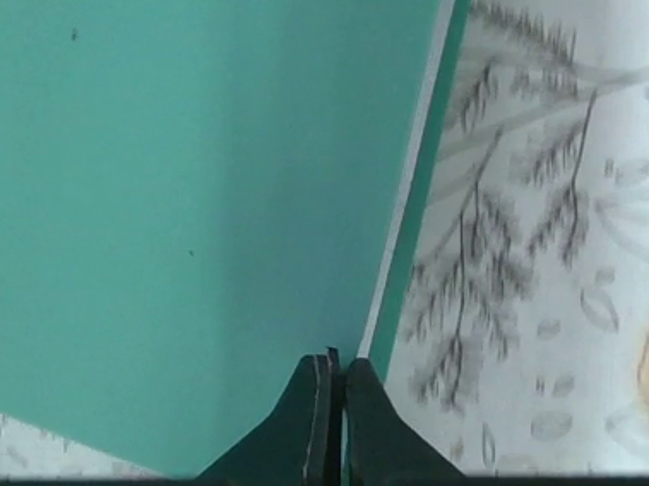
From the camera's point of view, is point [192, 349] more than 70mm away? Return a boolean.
true

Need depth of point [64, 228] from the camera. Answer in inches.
7.5in

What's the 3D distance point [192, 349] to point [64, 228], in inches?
1.8in

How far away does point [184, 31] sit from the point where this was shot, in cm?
17.4cm

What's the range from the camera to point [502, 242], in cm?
15.8cm

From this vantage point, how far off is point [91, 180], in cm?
18.6cm

